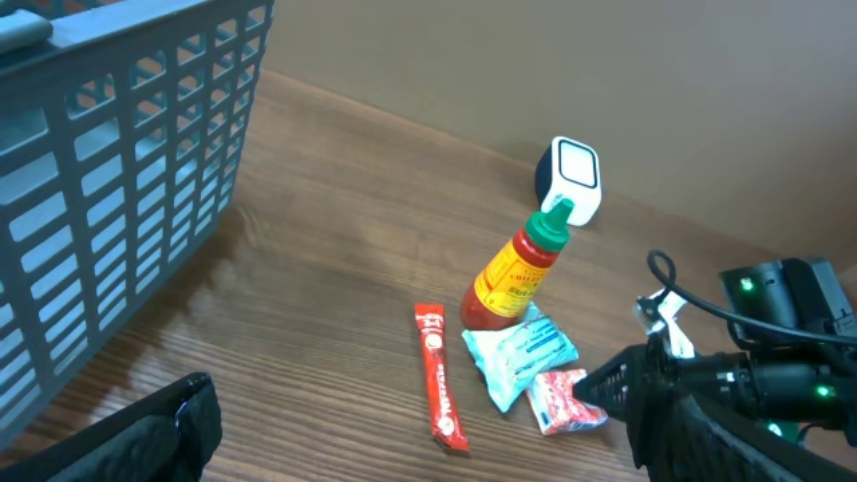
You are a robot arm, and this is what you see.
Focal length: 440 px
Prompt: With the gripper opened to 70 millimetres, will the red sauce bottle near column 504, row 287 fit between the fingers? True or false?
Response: True

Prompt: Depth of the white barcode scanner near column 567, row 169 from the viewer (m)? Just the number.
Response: 0.687

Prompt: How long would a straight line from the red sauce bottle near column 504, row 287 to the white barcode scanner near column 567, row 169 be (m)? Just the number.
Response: 0.332

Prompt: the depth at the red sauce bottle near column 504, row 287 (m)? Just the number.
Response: 0.434

